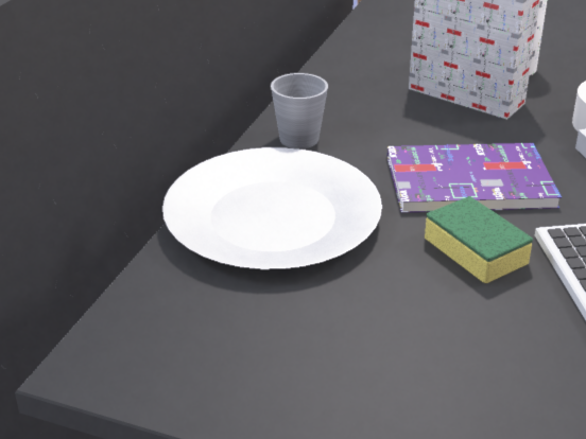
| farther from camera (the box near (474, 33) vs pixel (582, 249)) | The box near (474, 33). |
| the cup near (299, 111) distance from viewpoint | 3.9 feet. |
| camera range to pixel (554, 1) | 5.5 feet. |
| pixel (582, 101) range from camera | 4.1 feet. |
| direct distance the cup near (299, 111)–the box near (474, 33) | 0.9 feet. |
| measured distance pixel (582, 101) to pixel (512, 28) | 0.5 feet. |
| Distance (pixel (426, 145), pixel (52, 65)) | 1.6 feet. |
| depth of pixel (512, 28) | 4.1 feet. |
